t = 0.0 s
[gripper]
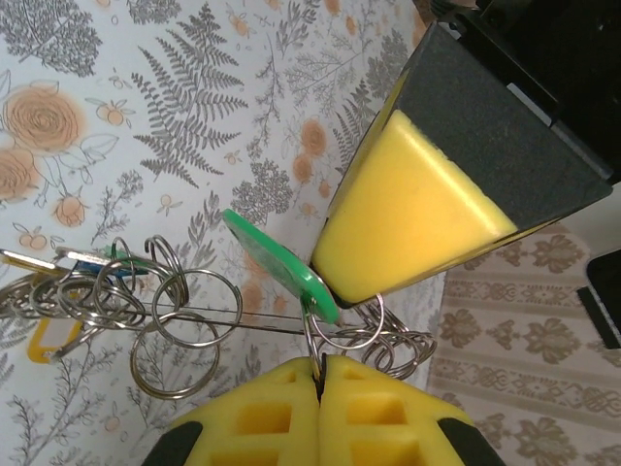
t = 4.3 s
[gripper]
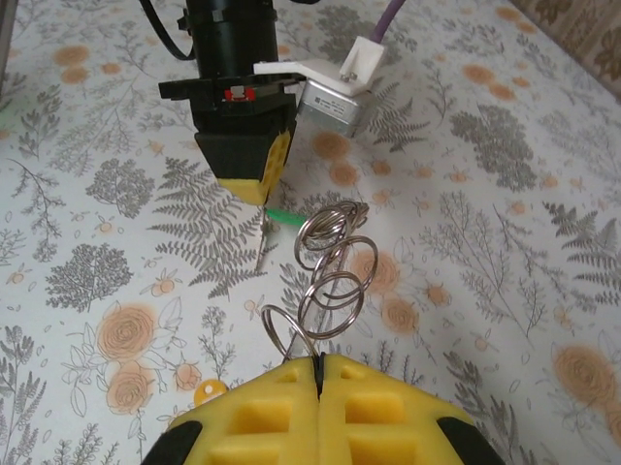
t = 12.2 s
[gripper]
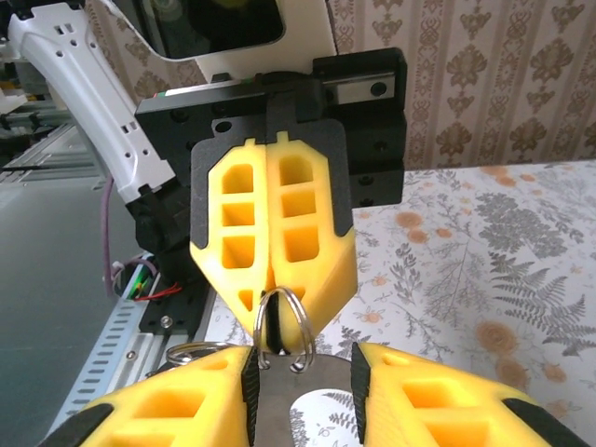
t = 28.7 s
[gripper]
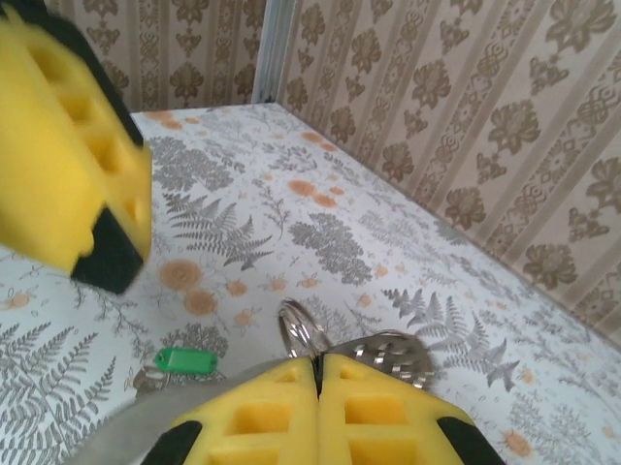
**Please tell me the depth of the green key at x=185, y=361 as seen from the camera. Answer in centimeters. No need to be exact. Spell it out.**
Thirty centimetres.

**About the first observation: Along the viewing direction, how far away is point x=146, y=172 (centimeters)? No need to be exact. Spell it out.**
Twenty-eight centimetres.

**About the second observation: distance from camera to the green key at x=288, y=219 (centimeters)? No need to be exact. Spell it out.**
Thirty-two centimetres.

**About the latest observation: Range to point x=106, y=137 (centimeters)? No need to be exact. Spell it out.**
Nine centimetres.

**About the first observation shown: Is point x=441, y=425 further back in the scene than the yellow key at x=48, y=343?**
No.

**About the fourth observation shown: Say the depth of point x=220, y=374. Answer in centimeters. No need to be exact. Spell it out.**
Thirty-one centimetres.

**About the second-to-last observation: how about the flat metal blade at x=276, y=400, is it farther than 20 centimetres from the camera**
No.

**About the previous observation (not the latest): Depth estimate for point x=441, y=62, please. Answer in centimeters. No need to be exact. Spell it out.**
Sixty-three centimetres.

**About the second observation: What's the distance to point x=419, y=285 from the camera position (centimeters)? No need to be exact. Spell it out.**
Thirty-one centimetres.

